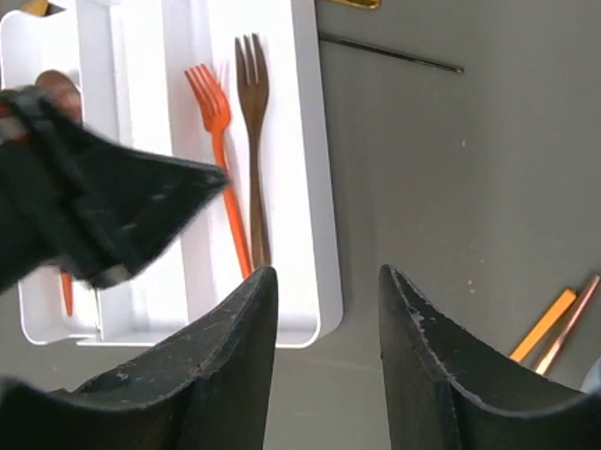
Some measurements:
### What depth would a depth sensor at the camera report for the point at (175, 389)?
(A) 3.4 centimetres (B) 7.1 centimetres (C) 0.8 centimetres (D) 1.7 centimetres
B

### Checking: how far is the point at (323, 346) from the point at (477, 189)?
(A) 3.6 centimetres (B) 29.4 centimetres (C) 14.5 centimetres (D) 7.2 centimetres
C

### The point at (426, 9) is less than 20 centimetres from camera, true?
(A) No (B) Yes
A

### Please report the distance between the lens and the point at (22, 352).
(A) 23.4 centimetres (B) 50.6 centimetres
B

